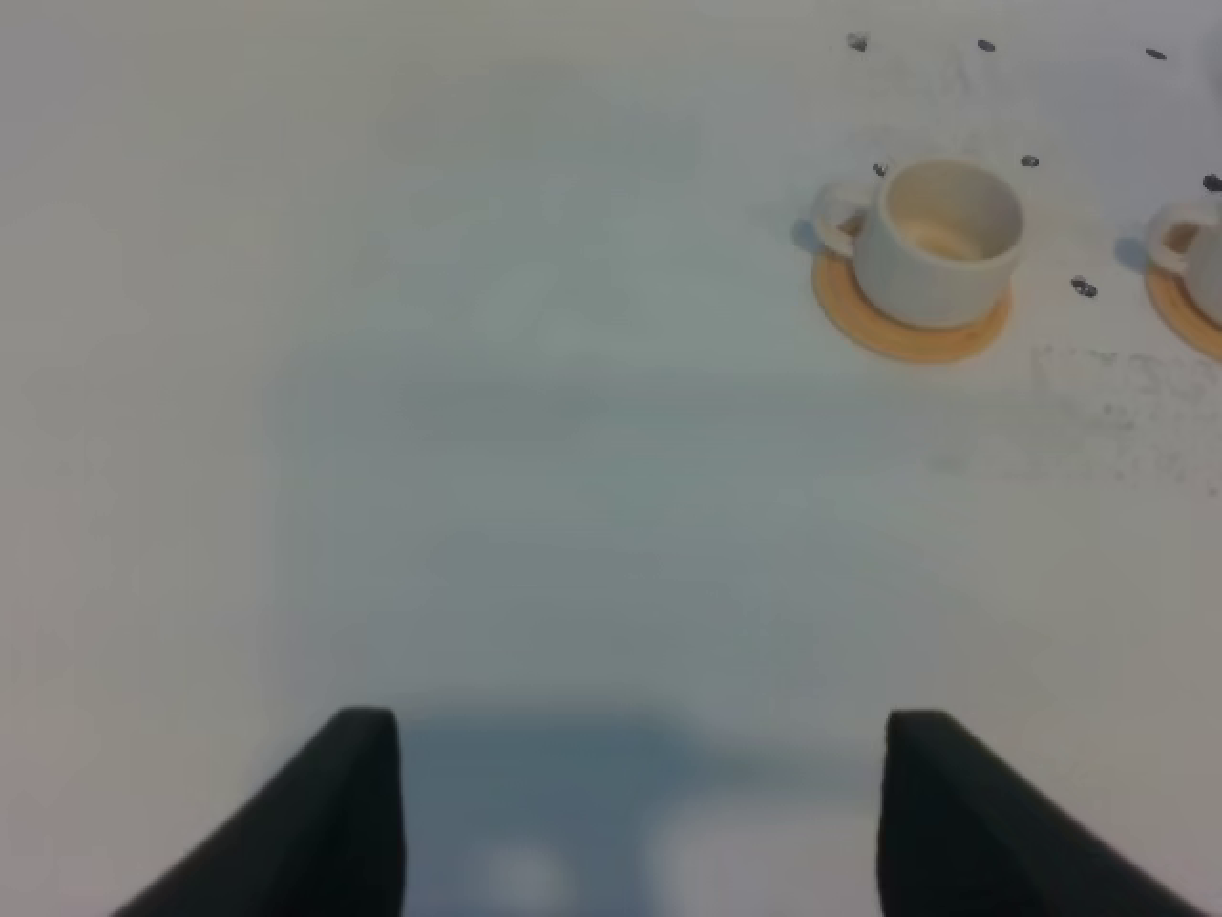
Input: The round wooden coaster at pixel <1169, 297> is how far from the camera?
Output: 0.440 m
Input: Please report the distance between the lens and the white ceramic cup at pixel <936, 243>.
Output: 0.424 m
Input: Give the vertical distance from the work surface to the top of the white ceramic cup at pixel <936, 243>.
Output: 0.046 m
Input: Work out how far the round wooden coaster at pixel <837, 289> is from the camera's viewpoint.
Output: 0.427 m
